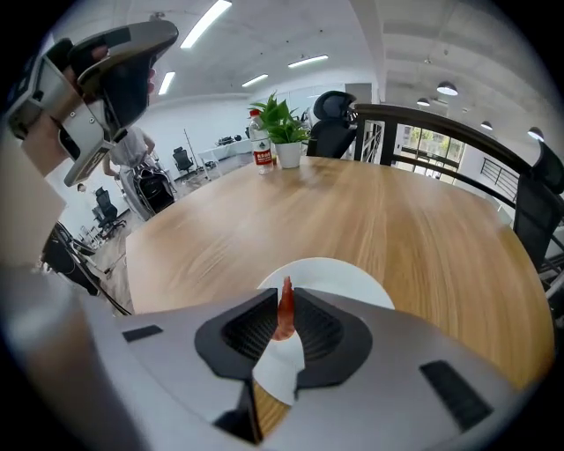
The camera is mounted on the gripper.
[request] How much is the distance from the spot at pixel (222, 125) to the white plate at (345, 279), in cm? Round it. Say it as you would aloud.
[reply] six hundred fifty-eight centimetres
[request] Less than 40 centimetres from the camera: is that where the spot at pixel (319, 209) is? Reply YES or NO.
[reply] YES
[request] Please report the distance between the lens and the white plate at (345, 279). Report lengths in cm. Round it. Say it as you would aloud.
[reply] fifteen centimetres
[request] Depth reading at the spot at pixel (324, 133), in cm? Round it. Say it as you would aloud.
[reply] fifty-nine centimetres
